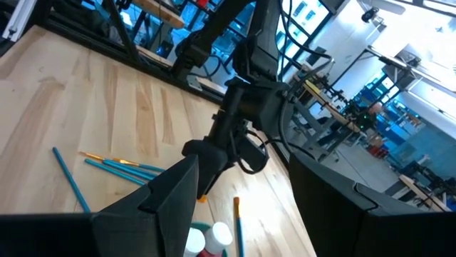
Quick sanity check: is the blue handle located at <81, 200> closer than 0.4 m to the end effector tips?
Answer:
Yes.
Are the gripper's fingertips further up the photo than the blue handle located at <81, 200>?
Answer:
Yes.
